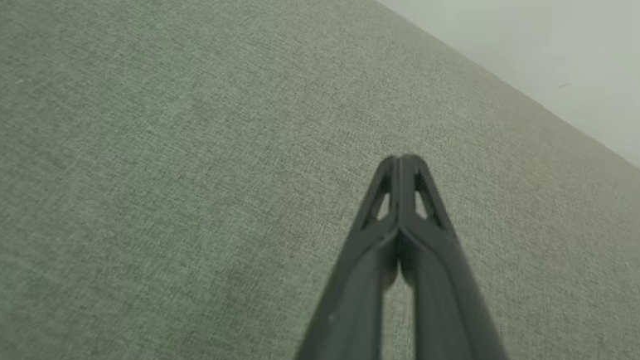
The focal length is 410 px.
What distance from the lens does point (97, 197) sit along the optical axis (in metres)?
0.16

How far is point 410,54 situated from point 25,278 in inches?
11.38

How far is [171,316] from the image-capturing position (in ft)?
0.50

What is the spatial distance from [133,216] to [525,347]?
0.18 meters

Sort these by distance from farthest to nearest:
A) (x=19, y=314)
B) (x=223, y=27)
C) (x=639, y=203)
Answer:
1. (x=639, y=203)
2. (x=223, y=27)
3. (x=19, y=314)

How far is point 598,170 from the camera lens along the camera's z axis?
14.10 inches

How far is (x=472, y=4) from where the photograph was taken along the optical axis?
20.62 inches

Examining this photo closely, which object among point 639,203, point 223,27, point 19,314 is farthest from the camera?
point 639,203

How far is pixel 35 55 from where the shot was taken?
18.7 centimetres

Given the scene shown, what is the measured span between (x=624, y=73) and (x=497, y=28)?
21.2 cm

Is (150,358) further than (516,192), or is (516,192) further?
(516,192)

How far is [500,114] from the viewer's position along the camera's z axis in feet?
1.09

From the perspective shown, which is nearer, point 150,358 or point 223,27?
point 150,358

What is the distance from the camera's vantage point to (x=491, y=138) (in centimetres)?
29.3

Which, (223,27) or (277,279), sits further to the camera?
(223,27)

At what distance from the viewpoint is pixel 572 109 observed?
585mm

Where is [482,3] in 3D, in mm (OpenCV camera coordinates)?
(227, -250, 520)

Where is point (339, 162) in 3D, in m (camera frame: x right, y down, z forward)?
(0.010, -0.009, 0.215)

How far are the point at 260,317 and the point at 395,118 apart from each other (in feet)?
0.49

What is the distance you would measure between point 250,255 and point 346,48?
17.9cm

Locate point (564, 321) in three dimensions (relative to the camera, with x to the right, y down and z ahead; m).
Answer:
(0.135, 0.081, 0.214)

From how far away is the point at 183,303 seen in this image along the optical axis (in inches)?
6.10

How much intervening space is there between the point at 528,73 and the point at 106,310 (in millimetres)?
608
